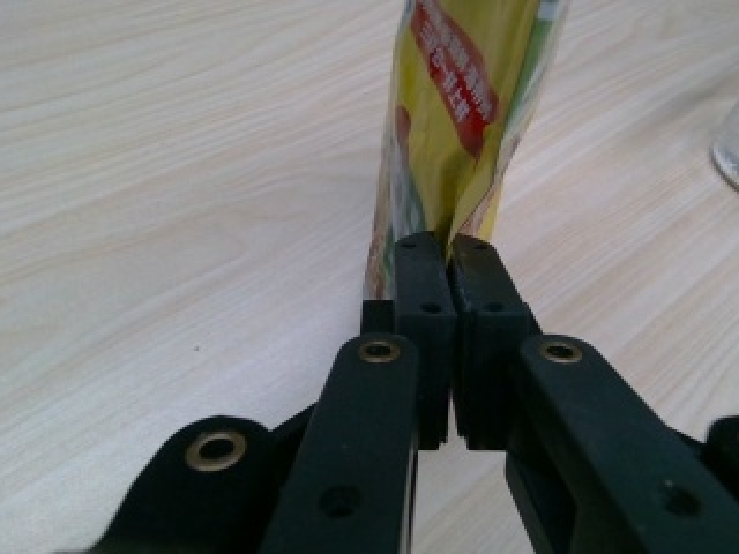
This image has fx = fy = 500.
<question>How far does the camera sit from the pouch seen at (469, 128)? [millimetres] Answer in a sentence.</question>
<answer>The pouch seen at (469, 128) sits 99 mm from the camera.</answer>
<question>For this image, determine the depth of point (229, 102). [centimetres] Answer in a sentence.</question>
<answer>The z-distance from the camera to point (229, 102) is 26.4 cm.</answer>
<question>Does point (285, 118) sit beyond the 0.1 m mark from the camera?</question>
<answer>yes</answer>
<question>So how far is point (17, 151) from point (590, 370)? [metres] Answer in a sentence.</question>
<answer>Point (17, 151) and point (590, 370) are 0.261 m apart.</answer>
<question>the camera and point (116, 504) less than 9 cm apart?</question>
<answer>no</answer>
